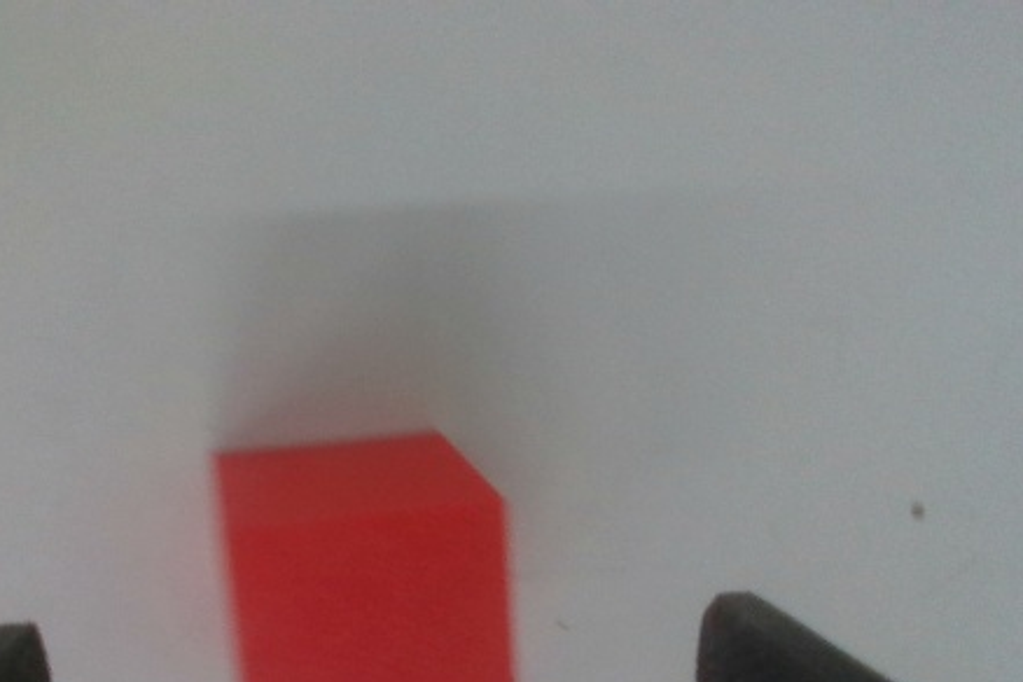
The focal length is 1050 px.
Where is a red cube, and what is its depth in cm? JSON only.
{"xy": [365, 517], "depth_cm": 16.7}
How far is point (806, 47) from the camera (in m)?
0.21
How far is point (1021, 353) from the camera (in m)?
0.23
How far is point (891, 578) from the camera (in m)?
0.24
